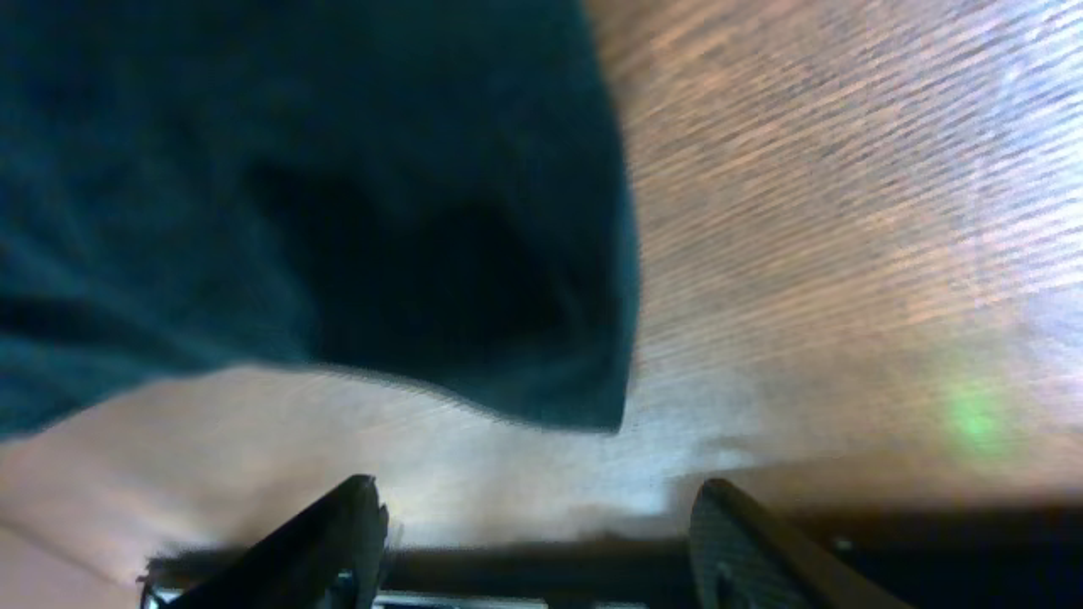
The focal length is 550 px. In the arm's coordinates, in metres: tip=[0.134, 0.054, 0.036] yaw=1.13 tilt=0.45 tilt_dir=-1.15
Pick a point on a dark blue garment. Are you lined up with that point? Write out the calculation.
Dark blue garment: pixel (313, 185)
Where the gripper would land: (590, 343)
Offset right in the image ~ -0.063 m
Offset up in the image ~ 0.029 m
Image right, in the arm's axes = (cos(yaw), sin(yaw)) = (cos(1.13), sin(1.13)) = (0.427, 0.904)
Image up, in the arm's axes = (-sin(yaw), cos(yaw)) = (-0.904, 0.427)
Move = offset right * image right + offset up * image up = -0.063 * (0.427, 0.904) + 0.029 * (-0.904, 0.427) = (-0.053, -0.045) m
New position = tip + move = (0.134, 0.054) + (-0.053, -0.045) = (0.081, 0.009) m
Distance to move = sqrt((-0.053)**2 + (-0.045)**2) = 0.070 m
Lined up (within 0.02 m)? 0.070 >= 0.02, so no
